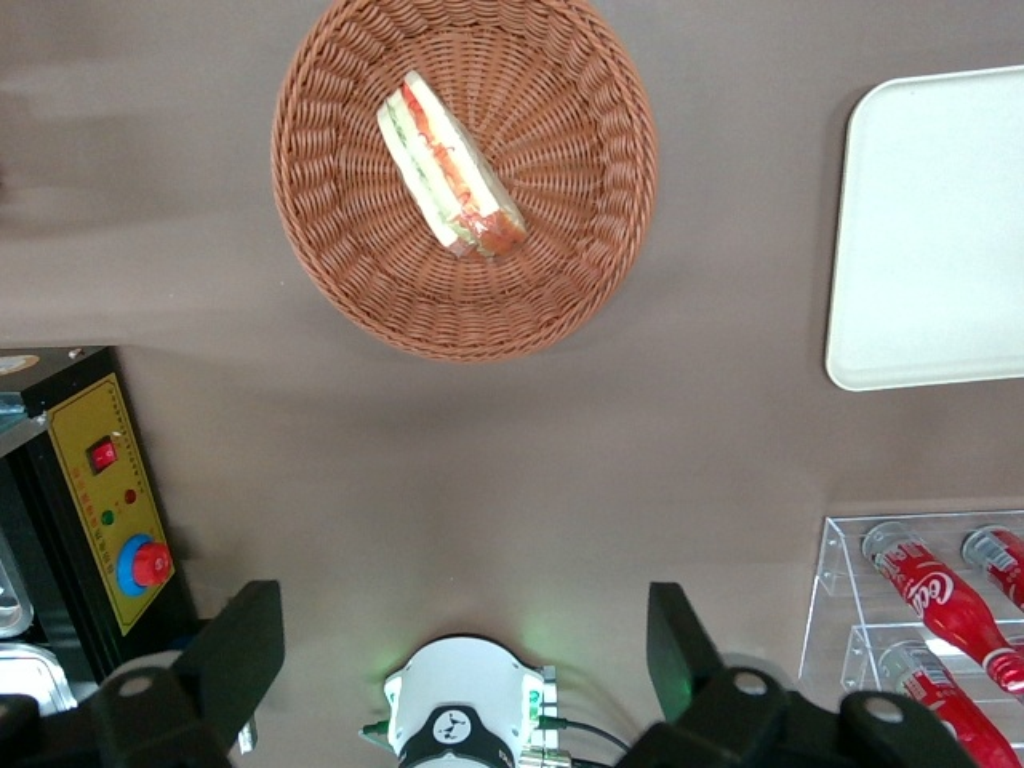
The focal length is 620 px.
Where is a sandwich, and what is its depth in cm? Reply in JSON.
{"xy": [471, 215], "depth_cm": 41.0}
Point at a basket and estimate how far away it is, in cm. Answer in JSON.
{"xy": [535, 76], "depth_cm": 47.8}
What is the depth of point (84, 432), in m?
0.532
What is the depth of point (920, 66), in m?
0.486
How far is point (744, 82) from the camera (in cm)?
49.1
